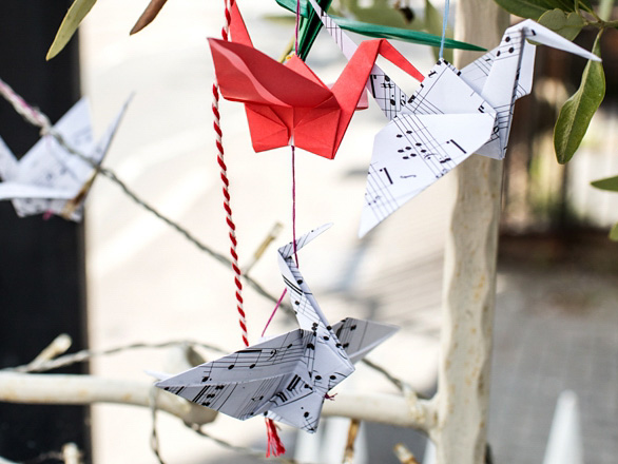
(1) Who is nearer to the camera, pixel <50, 160> or pixel <421, 153>? Tell me briefly.
Solution: Looking at pixel <50, 160> and pixel <421, 153>, the camera sits closer to pixel <421, 153>.
(2) What's the camera depth reading for the teal string at pixel <446, 6>? Tell me briefly.
Solution: The depth of the teal string at pixel <446, 6> is 0.494 m.
(3) how far away is the white origami crane at pixel <445, 114> from the camera in this shot
Tell me briefly.
Solution: The distance between the lens and the white origami crane at pixel <445, 114> is 0.474 m.
(4) What's the range from the camera to pixel <487, 103>? Tell me briefly.
Solution: The depth of pixel <487, 103> is 0.472 m.
(5) Estimate depth: pixel <507, 80>. Tell me briefly.
Solution: Pixel <507, 80> is at a depth of 0.466 m.
